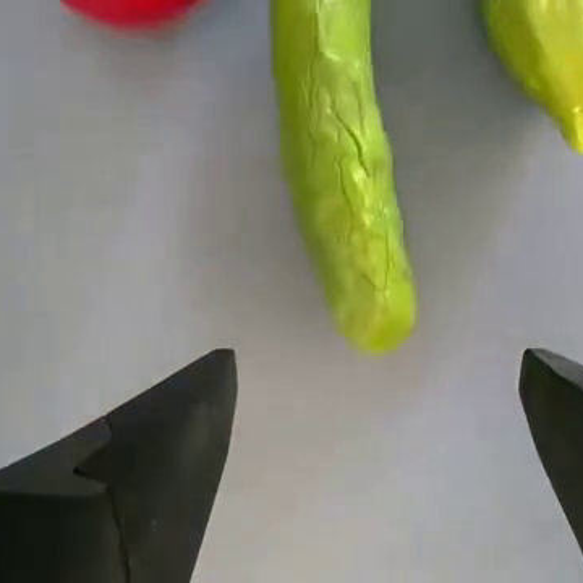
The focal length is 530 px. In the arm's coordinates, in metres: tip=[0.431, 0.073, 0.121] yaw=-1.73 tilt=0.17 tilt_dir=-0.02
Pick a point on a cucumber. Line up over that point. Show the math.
Cucumber: at (344, 178)
Going straight down, the gripper lands at: (379, 297)
Gap right in the image ≈ -0.013 m
Gap up in the image ≈ 0.043 m
Image right, in the arm's axes = (cos(yaw), sin(yaw)) = (cos(-1.73), sin(-1.73)) = (-0.159, -0.987)
Image up, in the arm's axes = (-sin(yaw), cos(yaw)) = (0.987, -0.159)
Move = gap right × image right + gap up × image up = -0.013 × (-0.159, -0.987) + 0.043 × (0.987, -0.159) = (0.045, 0.006) m
Target = tip + move = (0.431, 0.073) + (0.045, 0.006) = (0.476, 0.079) m
Distance to move = √(0.045² + 0.006²) = 0.045 m
Lined up before the move (within 0.02 m)? 0.045 ≥ 0.02, so no
